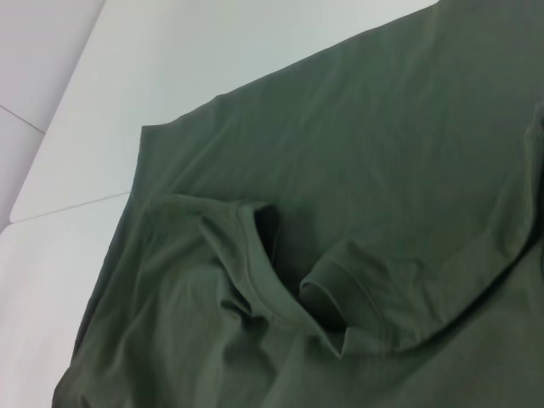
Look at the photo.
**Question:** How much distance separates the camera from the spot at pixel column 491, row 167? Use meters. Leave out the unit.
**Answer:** 0.344

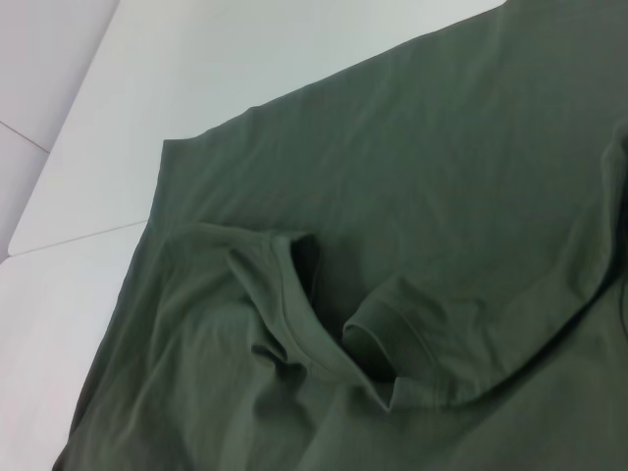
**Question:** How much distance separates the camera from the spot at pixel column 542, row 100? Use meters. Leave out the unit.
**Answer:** 0.390

